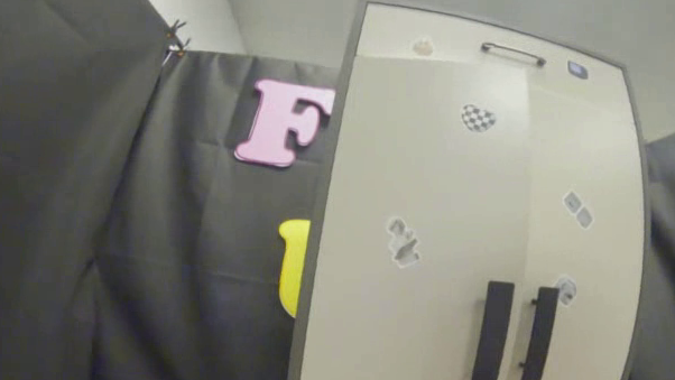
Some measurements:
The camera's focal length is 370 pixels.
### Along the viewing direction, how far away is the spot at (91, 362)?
About 72.2 centimeters.

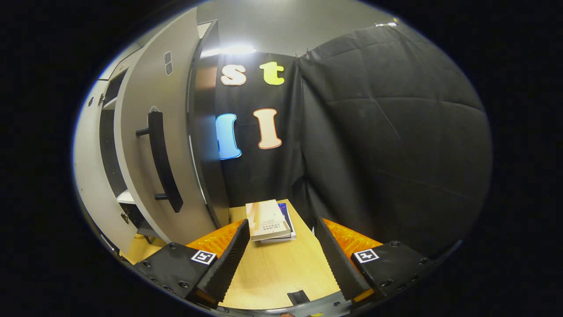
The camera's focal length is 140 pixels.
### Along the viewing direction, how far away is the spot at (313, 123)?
About 88.6 centimeters.

